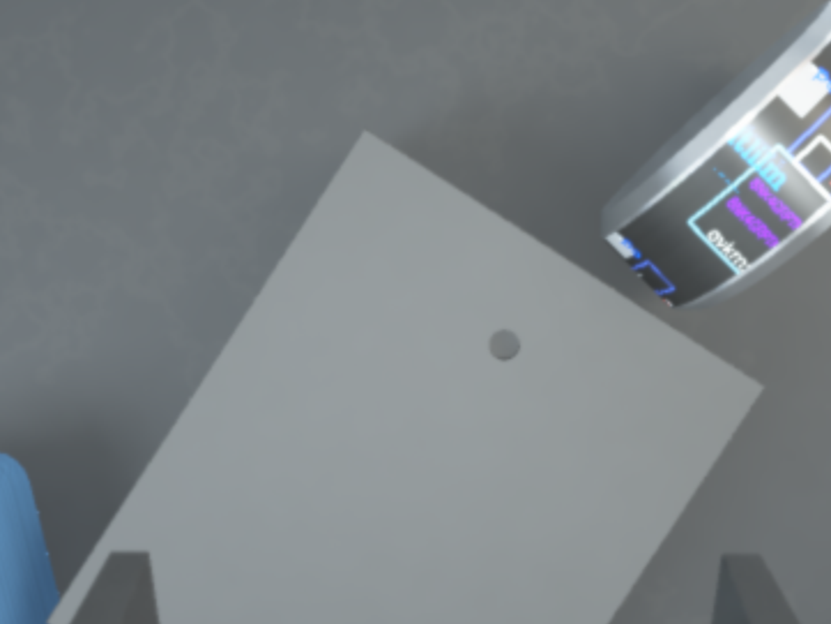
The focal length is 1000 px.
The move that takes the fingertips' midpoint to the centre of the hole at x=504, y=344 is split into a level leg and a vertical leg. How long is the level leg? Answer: about 3.6 centimetres
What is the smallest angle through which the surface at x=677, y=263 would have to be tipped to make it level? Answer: about 61°
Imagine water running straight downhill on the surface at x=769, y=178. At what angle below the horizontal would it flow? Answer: about 17°
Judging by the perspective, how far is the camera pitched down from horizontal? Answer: about 86°
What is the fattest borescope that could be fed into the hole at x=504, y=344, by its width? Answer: about 0.8 centimetres
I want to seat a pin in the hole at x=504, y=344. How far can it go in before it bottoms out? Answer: about 0.5 centimetres
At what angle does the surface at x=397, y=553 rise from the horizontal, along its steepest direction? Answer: about 0°
